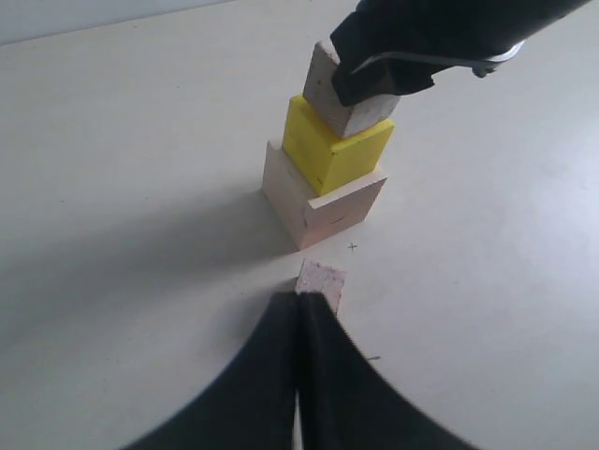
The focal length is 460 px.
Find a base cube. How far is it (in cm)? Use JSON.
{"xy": [313, 217], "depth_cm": 39.2}
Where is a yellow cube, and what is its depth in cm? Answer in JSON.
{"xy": [329, 161], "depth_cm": 34.4}
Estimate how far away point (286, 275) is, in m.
0.429
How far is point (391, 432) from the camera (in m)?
0.062
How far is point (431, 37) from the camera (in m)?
0.230
